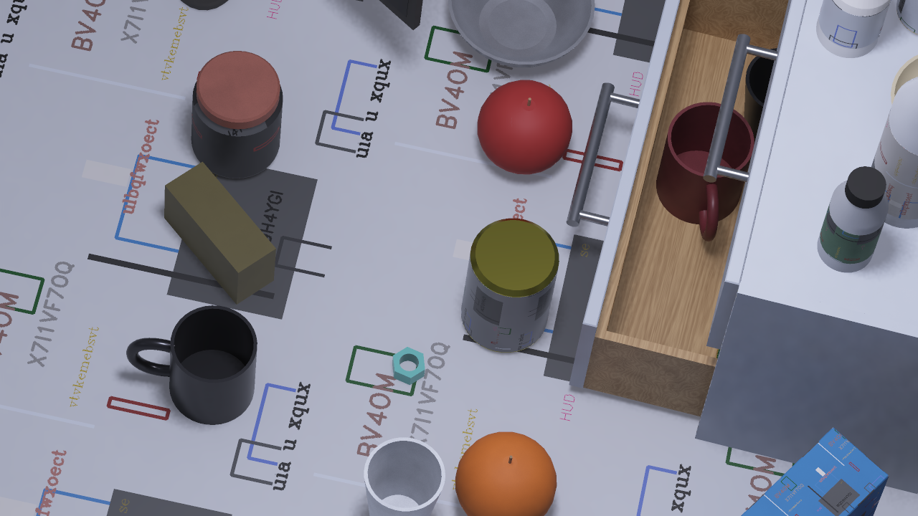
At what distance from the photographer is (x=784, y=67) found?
3.214 metres

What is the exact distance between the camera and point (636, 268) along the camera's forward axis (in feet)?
11.116

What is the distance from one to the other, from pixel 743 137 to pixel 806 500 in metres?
0.427

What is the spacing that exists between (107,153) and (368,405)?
327mm

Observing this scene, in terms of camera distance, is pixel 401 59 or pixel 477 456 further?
pixel 401 59

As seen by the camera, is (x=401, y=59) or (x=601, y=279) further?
(x=401, y=59)

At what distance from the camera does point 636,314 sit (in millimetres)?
3367

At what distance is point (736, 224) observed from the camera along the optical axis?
319.8 centimetres

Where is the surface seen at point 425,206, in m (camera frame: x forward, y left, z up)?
(3.416, 0.029, 0.044)

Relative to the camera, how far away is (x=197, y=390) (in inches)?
127.97

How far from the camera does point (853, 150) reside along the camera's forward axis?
3168mm

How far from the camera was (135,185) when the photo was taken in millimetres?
3404

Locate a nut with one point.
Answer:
[411, 357]

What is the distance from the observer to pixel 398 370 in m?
3.324

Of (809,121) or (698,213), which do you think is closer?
(809,121)

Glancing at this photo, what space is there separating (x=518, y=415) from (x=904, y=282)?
38.5 cm

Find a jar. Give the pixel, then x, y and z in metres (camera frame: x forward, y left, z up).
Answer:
(237, 115), at (3.331, 0.187, 0.120)

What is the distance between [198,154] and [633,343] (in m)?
0.429

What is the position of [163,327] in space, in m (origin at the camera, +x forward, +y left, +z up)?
(3.341, 0.249, -0.059)
